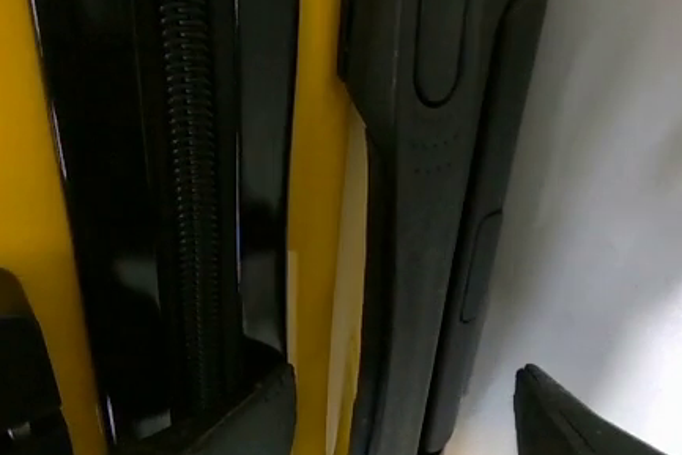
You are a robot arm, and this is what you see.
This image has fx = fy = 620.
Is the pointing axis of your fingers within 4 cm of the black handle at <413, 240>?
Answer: Yep
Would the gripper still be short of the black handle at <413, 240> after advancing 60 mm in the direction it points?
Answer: Nope
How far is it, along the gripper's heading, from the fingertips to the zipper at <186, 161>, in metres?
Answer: Around 0.011 m
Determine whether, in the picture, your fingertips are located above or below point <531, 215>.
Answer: Below
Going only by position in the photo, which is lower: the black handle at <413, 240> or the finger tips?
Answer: The finger tips
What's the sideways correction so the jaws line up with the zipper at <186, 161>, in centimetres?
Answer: 3.9 cm left
